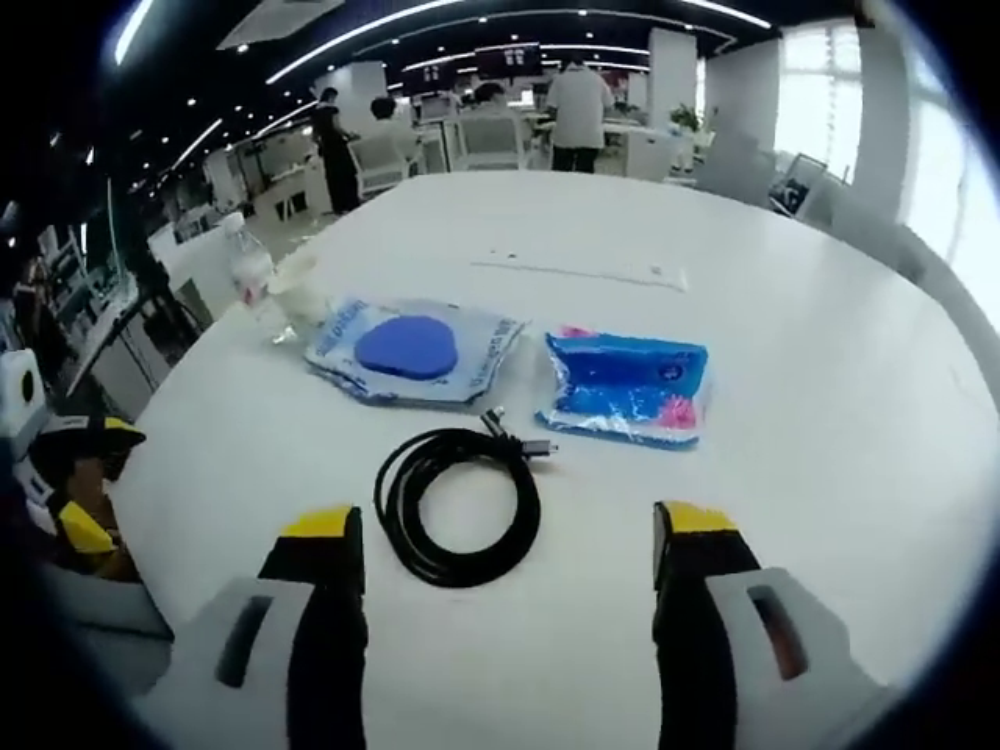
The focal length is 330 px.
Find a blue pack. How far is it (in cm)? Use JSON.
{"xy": [624, 385], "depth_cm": 25.1}
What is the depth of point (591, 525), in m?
0.190
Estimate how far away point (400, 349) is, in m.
0.306
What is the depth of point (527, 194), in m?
0.668
